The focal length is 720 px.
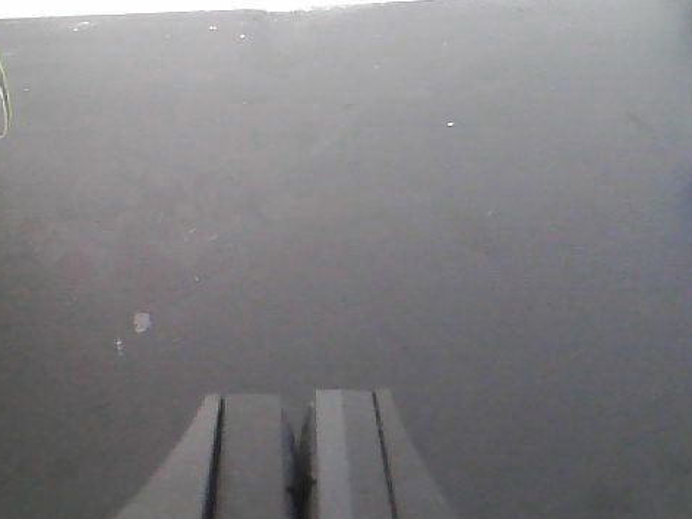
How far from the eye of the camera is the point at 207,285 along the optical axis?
1.203 ft

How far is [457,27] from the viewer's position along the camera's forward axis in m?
0.695

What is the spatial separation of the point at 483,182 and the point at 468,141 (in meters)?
0.057

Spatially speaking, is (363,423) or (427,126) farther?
(427,126)

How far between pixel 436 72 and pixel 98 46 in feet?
1.034

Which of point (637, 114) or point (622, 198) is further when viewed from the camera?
point (637, 114)

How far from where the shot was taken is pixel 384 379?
313 mm

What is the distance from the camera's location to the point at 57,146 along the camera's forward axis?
0.497 meters

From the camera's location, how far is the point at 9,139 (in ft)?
1.657

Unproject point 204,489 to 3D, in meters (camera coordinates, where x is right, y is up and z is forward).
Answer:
(-0.017, -0.028, 0.087)

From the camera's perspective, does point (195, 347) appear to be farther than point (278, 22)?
No

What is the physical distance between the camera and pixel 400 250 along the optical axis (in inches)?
15.44

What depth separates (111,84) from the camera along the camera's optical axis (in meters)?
0.588

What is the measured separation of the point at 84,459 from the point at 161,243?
0.151m

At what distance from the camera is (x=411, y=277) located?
37.3cm

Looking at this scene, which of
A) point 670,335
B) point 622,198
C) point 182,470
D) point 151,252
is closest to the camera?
point 182,470

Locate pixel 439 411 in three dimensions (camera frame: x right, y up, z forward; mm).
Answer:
(39, -63, 298)

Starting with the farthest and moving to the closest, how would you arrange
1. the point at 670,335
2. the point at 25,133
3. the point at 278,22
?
the point at 278,22, the point at 25,133, the point at 670,335

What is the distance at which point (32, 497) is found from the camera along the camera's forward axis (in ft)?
0.853

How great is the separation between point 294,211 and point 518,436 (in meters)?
0.196

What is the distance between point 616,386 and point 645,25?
0.496 m

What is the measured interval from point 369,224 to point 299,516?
331 mm

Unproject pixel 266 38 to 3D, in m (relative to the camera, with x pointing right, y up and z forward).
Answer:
(-0.074, 0.208, 0.673)
